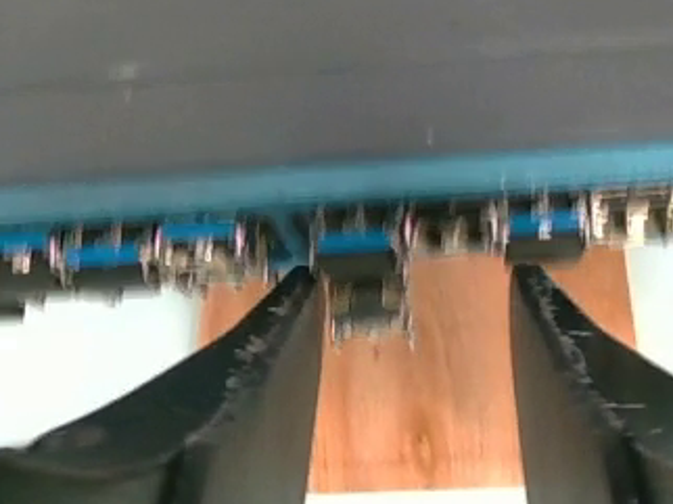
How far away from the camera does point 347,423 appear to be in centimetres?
40.2

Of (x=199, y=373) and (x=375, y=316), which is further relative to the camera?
(x=375, y=316)

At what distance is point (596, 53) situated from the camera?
117 mm

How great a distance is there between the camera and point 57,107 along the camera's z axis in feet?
0.412

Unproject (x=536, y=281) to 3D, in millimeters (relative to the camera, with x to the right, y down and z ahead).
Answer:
(32, 5, 130)

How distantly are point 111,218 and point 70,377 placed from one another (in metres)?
0.336

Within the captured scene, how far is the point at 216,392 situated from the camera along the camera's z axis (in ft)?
0.301

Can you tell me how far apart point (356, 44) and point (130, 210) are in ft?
0.135

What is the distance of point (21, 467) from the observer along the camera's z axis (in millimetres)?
45

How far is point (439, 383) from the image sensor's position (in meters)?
0.400

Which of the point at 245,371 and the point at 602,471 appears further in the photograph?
the point at 245,371

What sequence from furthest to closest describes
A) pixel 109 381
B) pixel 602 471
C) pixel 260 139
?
pixel 109 381 > pixel 260 139 > pixel 602 471

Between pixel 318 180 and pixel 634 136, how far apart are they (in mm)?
46

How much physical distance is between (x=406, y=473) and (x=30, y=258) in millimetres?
292

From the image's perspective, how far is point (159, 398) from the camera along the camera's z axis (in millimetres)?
91

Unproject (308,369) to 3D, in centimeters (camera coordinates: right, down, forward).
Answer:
(-0.4, 1.7, 12.6)

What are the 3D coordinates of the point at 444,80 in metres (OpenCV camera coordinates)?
(0.016, -0.025, 0.119)

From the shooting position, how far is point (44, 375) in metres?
0.440

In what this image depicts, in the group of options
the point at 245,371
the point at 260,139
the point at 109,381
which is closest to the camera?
the point at 245,371

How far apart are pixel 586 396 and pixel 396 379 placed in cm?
32.1

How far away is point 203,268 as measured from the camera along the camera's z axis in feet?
0.442

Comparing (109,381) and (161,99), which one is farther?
(109,381)

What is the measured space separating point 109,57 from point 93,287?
3.6cm
